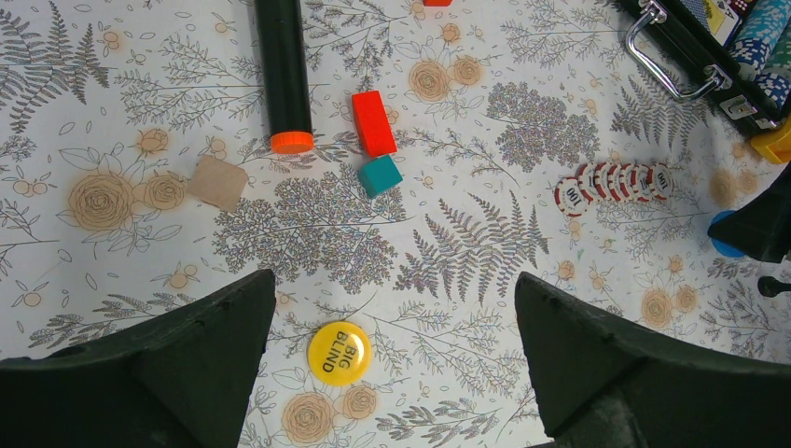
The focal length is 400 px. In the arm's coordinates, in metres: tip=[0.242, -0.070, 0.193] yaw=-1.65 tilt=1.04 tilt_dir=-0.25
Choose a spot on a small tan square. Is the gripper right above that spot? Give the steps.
Small tan square: at (218, 181)
Spot straight below the gripper: (330, 281)
Error right in the picture: about -0.085 m
Error up in the picture: about 0.071 m
Picture right, in the arm's axes = (cos(yaw), sin(yaw)) = (cos(-1.65), sin(-1.65)) = (-0.079, -0.997)
Picture up, in the arm's axes = (-sin(yaw), cos(yaw)) = (0.997, -0.079)
Move = error right * picture right + error up * picture up = -0.085 * (-0.079, -0.997) + 0.071 * (0.997, -0.079) = (0.078, 0.079) m
Target = tip + move = (0.242, -0.070) + (0.078, 0.079) = (0.320, 0.009) m
Distance to move = sqrt(0.078^2 + 0.079^2) = 0.111 m
Lined up (within 0.02 m)? 0.111 >= 0.02, so no
